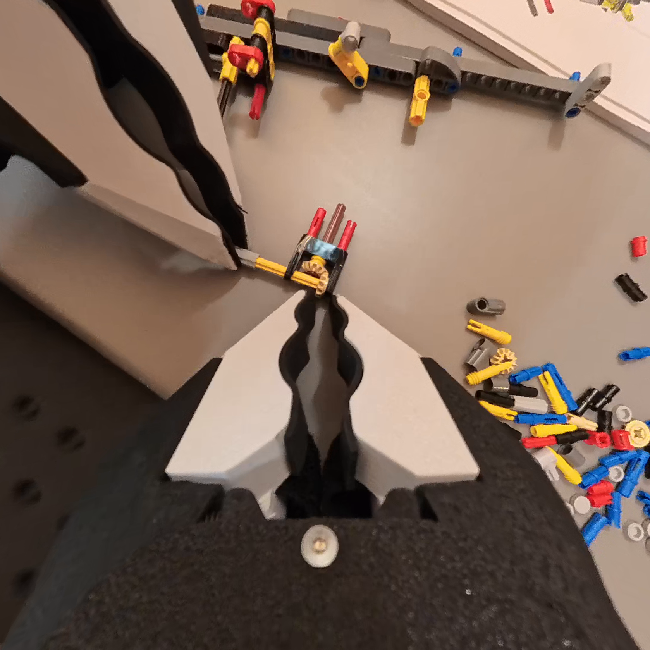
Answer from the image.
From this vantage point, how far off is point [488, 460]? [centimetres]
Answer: 6.6 cm
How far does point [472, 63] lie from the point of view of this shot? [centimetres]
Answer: 16.4 cm
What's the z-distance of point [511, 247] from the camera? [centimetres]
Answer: 16.4 cm
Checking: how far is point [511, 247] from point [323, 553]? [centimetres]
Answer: 16.8 cm
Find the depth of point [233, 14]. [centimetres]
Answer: 16.2 cm
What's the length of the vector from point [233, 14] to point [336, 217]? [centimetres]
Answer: 11.8 cm
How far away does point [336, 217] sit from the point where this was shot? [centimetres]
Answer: 15.6 cm
